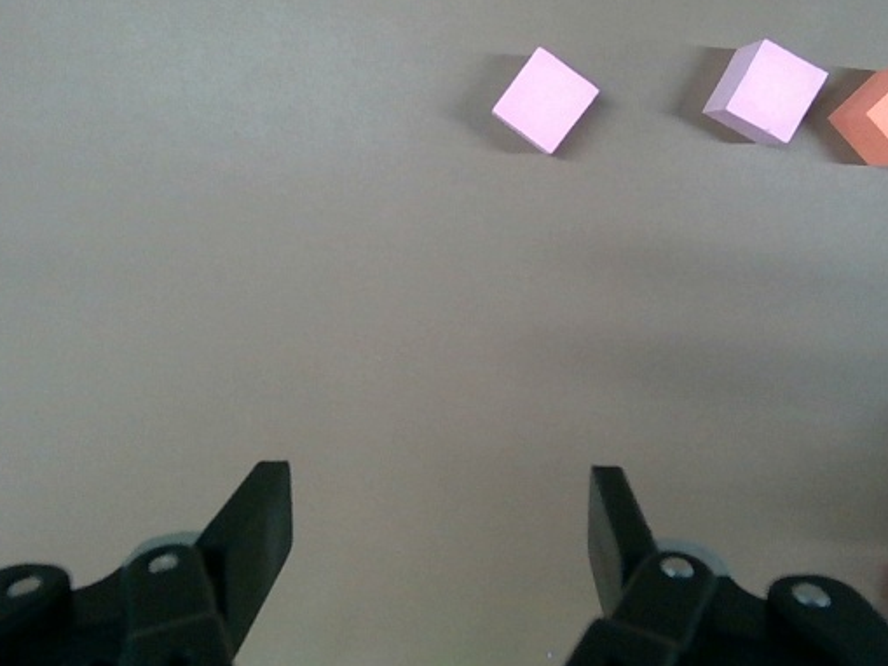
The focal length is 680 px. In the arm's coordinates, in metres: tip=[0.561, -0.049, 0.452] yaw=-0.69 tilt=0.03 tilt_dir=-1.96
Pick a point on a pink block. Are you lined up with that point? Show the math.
Pink block: at (548, 98)
Where the gripper would land: (465, 266)
Offset right in the picture ≈ 0.070 m
Offset up in the picture ≈ 0.142 m
Picture right, in the arm's axes = (cos(yaw), sin(yaw)) = (cos(-0.69), sin(-0.69)) = (0.771, -0.637)
Picture up, in the arm's axes = (-sin(yaw), cos(yaw)) = (0.637, 0.771)
Move = offset right * picture right + offset up * picture up = 0.070 * (0.771, -0.637) + 0.142 * (0.637, 0.771) = (0.144, 0.065) m
Target = tip + move = (0.561, -0.049) + (0.144, 0.065) = (0.705, 0.016) m
Length of the move = sqrt(0.144^2 + 0.065^2) = 0.158 m
Lined up (within 0.02 m)? 0.158 >= 0.02, so no
